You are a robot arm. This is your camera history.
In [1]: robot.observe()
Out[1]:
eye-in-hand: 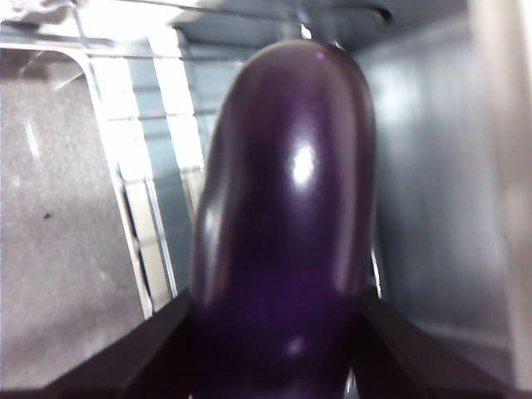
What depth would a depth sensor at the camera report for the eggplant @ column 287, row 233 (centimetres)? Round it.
7
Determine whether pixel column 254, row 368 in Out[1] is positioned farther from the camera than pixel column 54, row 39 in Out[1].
No
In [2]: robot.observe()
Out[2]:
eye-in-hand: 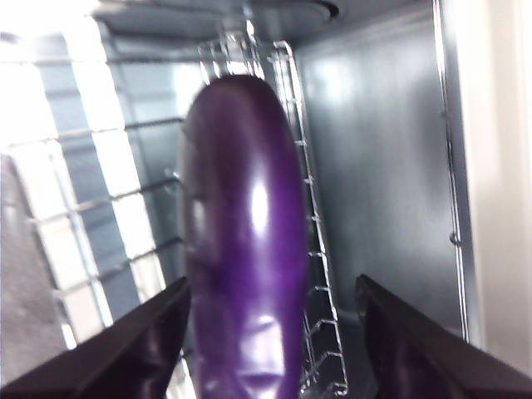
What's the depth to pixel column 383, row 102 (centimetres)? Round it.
26
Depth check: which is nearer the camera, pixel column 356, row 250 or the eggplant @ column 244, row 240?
eggplant @ column 244, row 240
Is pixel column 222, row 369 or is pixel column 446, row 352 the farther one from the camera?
pixel column 222, row 369
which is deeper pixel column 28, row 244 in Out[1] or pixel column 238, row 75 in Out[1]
pixel column 28, row 244 in Out[1]
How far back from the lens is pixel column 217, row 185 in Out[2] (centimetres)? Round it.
11
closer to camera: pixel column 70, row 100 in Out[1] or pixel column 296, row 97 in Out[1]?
pixel column 296, row 97 in Out[1]
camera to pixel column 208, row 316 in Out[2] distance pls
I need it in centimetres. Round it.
12
